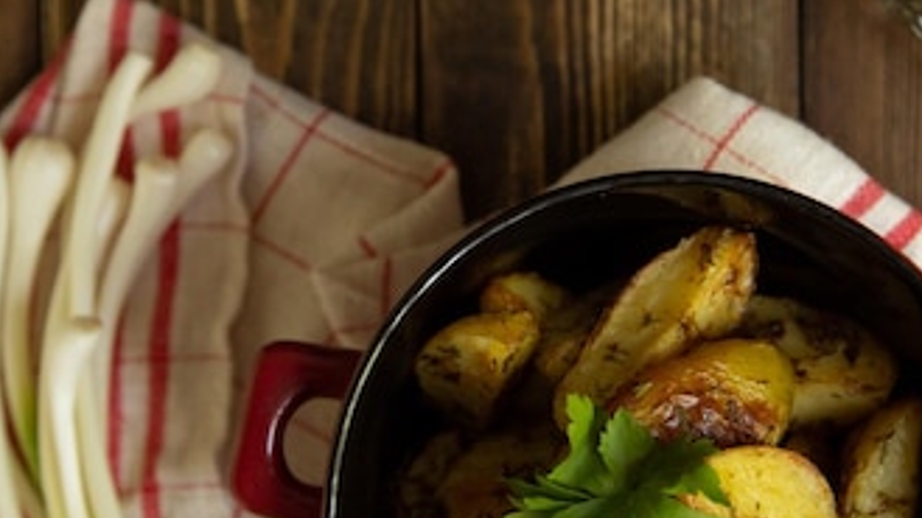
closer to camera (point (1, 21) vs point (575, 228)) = point (575, 228)
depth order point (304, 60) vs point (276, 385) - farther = point (304, 60)
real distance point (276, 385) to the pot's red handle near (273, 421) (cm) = 0.9
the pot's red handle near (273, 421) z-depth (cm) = 77.2
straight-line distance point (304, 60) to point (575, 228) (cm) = 14.8
